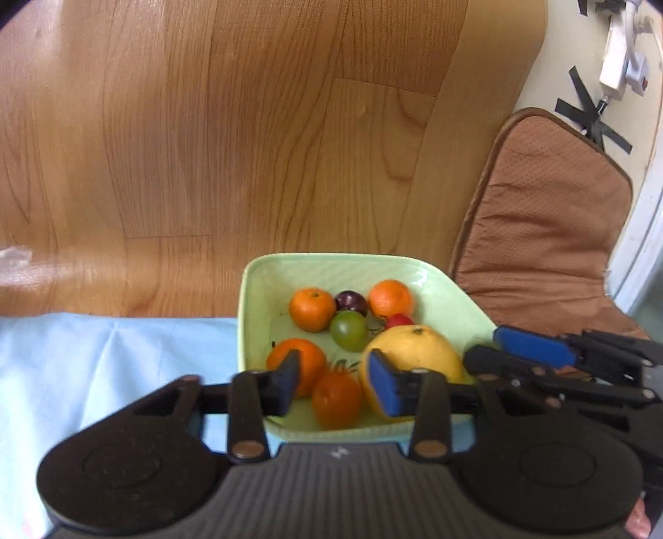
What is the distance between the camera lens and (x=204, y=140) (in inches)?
7.83

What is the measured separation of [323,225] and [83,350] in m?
0.236

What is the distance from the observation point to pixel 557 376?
110mm

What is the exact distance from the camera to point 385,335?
0.582 feet

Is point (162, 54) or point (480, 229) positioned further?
point (480, 229)

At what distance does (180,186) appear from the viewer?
0.219 meters

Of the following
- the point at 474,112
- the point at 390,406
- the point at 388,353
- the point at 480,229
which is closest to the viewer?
the point at 390,406

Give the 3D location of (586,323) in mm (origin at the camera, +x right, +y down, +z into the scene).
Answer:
(318, 50, 303)

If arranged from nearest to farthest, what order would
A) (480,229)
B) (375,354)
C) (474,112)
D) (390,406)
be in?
(390,406), (375,354), (474,112), (480,229)

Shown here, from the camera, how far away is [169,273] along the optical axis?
25.4 centimetres

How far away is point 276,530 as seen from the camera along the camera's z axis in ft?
0.117

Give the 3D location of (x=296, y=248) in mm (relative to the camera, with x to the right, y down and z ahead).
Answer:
(-40, -33, 283)

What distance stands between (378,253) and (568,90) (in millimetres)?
306

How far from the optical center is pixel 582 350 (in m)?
0.137

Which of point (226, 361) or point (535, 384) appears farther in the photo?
point (226, 361)

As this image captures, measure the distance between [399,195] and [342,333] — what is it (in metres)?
0.137

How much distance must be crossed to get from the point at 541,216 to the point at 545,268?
0.289ft

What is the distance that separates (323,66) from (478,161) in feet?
0.573

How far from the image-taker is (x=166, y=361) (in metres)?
0.192

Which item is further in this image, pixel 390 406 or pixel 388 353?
pixel 388 353

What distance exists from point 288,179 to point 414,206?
0.123 m

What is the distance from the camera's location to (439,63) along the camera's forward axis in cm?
18.8

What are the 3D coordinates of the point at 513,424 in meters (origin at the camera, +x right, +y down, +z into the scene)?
(0.042, 0.034, 0.061)
